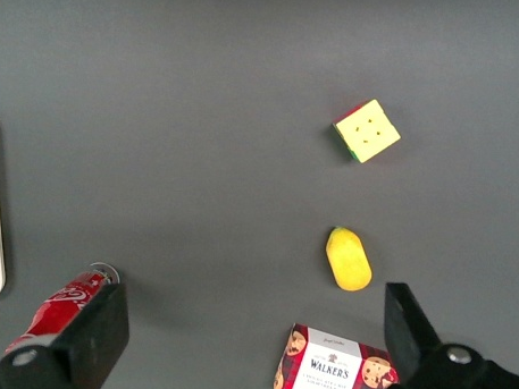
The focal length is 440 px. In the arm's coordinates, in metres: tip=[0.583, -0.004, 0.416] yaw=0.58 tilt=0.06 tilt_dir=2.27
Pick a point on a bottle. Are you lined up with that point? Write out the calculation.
Bottle: at (59, 309)
Going straight down, the gripper lands at: (275, 159)
Error right in the image ≈ -0.239 m
Error up in the image ≈ -0.149 m
Image right, in the arm's axes = (cos(yaw), sin(yaw)) = (cos(0.58), sin(0.58)) = (0.836, 0.548)
Image up, in the arm's axes = (-sin(yaw), cos(yaw)) = (-0.548, 0.836)
Move = error right × image right + error up × image up = -0.239 × (0.836, 0.548) + (-0.149) × (-0.548, 0.836) = (-0.118, -0.256) m
Goal = tip + move = (0.583, -0.004) + (-0.118, -0.256) = (0.465, -0.260) m
Length of the move = √((-0.118)² + (-0.256)²) = 0.282 m
Lined up (within 0.02 m)? 0.282 ≥ 0.02, so no
